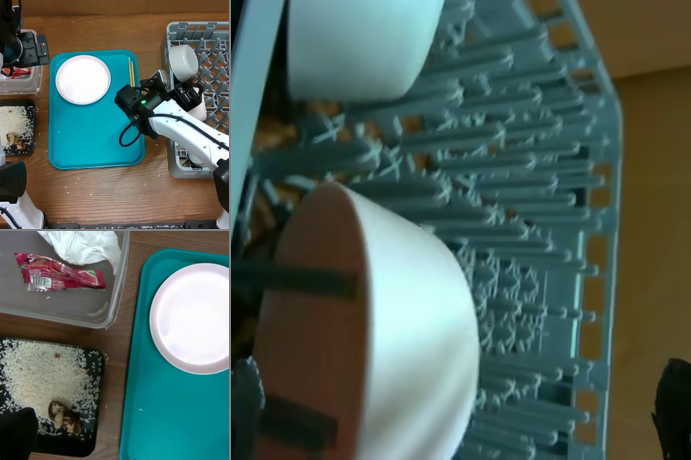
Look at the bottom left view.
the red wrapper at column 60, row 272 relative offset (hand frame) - 12 cm to the left, 3 cm up, 27 cm forward
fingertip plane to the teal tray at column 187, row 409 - 22 cm
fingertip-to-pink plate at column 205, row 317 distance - 31 cm
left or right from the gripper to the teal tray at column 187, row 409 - right
